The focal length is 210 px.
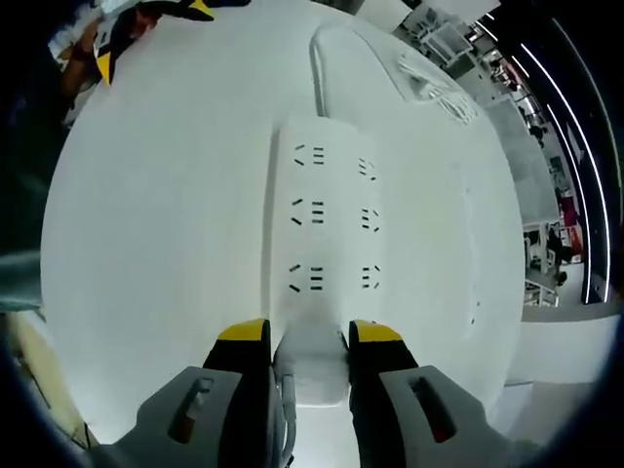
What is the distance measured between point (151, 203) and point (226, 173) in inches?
2.68

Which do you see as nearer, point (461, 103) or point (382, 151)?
point (382, 151)

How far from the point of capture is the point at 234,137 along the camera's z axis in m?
0.157

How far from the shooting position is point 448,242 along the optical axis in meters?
0.236

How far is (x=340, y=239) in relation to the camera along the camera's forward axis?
5.70 inches

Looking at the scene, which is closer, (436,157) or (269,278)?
(269,278)

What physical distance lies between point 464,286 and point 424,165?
0.621 ft

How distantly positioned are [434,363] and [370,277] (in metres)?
0.195

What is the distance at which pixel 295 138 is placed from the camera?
152mm

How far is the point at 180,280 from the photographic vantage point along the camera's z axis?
0.128m

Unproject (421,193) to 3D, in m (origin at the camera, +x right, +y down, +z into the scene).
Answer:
(0.137, -0.049, 0.227)

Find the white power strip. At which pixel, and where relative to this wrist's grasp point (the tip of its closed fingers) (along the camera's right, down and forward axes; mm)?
(327, 229), offset (-1, -58, 15)

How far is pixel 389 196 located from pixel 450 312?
18.6cm

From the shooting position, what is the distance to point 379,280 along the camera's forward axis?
0.526ft

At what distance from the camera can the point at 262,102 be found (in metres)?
0.171

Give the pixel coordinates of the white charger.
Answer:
[312, 363]

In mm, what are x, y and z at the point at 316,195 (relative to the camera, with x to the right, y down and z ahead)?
(3, -27, 145)

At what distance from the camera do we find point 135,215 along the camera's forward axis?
0.391 ft

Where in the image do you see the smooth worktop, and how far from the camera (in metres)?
(166,214), 0.130 metres

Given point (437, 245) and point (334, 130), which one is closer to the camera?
point (334, 130)
